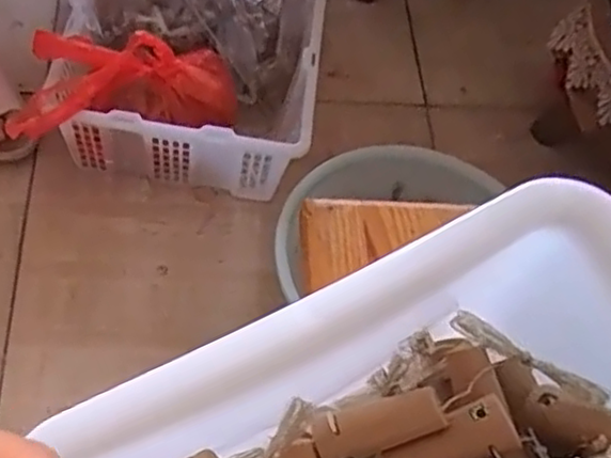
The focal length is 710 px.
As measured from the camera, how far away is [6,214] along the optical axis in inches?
36.72

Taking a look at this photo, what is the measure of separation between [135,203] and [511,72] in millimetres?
735

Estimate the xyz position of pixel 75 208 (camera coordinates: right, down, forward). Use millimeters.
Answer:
(-324, -29, 961)

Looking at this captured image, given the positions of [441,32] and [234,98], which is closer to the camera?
[234,98]

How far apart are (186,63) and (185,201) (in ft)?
0.624

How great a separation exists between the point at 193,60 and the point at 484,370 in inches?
29.66

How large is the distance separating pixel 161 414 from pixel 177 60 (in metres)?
0.774

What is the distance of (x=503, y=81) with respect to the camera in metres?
1.363

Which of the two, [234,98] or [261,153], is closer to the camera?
[261,153]

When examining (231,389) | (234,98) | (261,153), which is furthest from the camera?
(234,98)

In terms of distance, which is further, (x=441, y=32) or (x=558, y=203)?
(x=441, y=32)

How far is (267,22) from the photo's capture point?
102.9cm

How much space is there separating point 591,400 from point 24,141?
2.820ft

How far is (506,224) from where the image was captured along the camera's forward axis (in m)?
0.294

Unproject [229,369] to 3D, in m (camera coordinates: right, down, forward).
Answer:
(-0.027, 0.048, 0.241)

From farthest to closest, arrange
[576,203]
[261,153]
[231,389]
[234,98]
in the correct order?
[234,98] > [261,153] > [576,203] > [231,389]

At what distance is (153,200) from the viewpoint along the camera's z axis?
99.1 centimetres

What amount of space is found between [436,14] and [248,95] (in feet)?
1.403

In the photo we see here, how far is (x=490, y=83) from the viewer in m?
1.367

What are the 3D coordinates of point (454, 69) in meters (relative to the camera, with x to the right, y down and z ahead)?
(0.252, -0.283, 1.357)

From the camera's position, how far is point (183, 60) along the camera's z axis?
0.949 meters

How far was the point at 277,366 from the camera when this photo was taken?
9.89 inches

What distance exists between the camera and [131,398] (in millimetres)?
230
